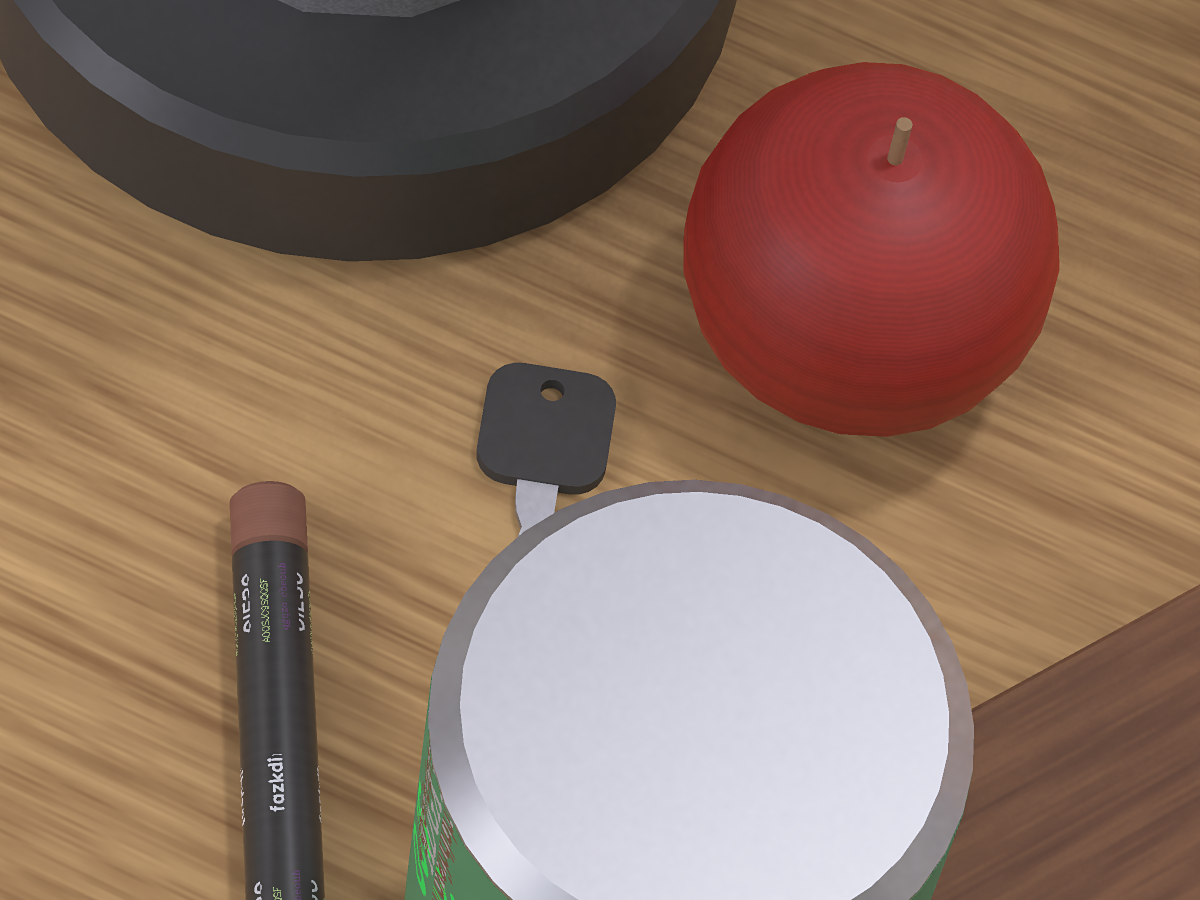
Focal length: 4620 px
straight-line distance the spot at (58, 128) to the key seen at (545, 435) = 9.8 cm
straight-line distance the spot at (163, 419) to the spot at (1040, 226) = 14.7 cm
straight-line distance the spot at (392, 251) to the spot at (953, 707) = 18.0 cm
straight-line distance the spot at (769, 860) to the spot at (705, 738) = 1.9 cm
